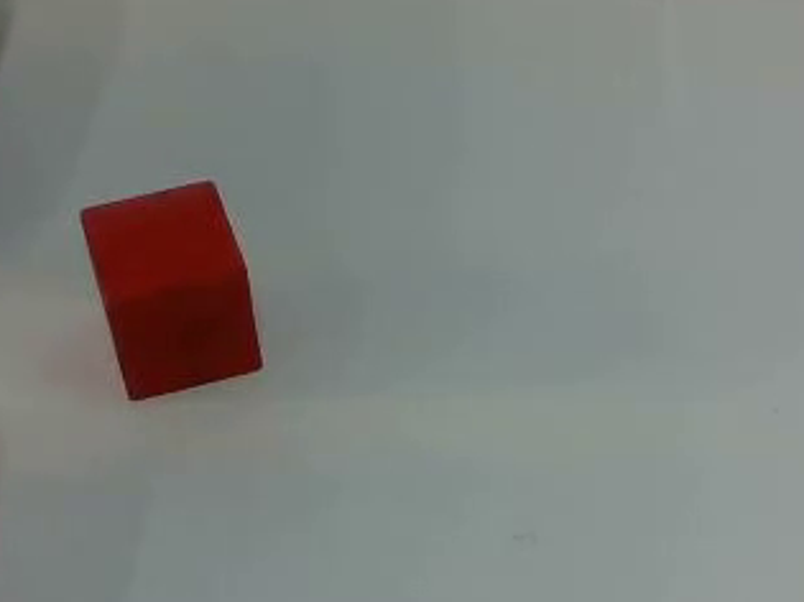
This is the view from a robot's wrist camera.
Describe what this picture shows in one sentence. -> A red cube sits toward the left side of a plain, pale grey surface.
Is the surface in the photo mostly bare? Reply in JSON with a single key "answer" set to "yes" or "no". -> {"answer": "yes"}
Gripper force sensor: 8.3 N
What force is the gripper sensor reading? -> The gripper force sensor reads 8.3 N.
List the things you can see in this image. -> A red cube and a pale grey surface.
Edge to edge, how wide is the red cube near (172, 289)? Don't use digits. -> five centimetres
